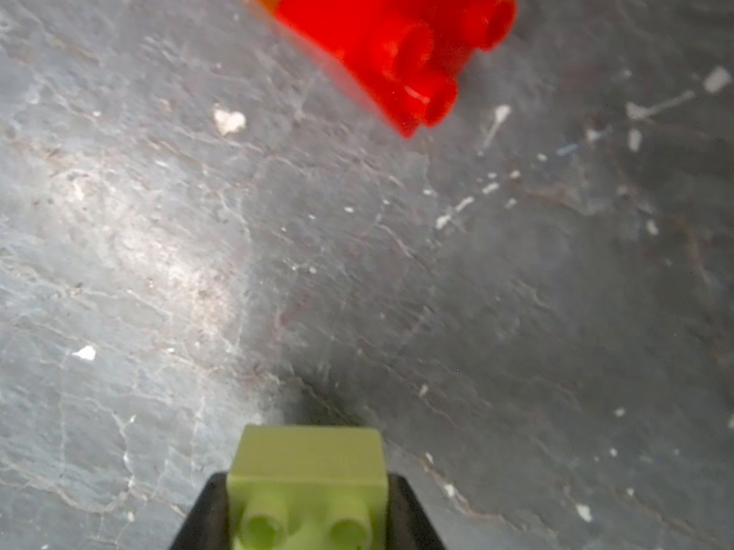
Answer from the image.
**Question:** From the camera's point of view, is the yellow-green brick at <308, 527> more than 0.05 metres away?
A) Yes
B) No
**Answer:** A

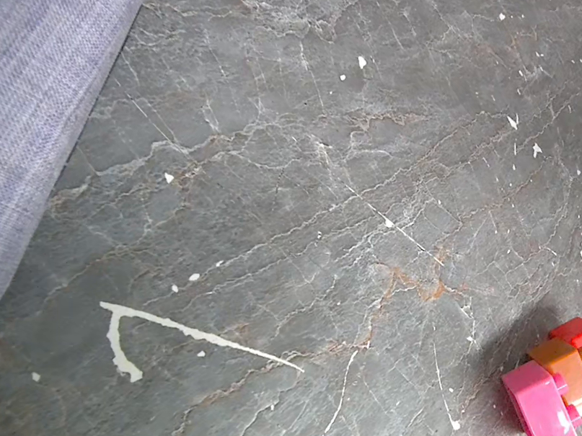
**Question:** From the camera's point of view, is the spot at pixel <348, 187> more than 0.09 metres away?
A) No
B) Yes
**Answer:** B

